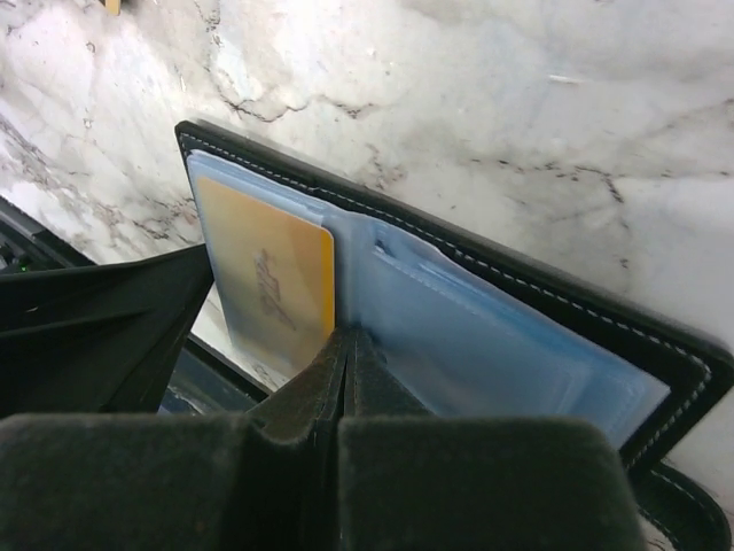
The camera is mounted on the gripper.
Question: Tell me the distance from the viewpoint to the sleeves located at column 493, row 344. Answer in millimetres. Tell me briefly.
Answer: I'd estimate 111 mm.

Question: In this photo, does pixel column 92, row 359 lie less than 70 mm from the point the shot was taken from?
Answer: No.

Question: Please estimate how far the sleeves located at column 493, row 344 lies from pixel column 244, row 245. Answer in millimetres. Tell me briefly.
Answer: Estimated: 87 mm.

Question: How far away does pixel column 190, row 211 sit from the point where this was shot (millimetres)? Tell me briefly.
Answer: That's 181 mm.

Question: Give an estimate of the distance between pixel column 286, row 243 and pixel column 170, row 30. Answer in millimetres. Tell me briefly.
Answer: approx 71 mm

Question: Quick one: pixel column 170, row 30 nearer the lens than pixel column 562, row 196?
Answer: No.

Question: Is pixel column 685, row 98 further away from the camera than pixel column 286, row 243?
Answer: No.

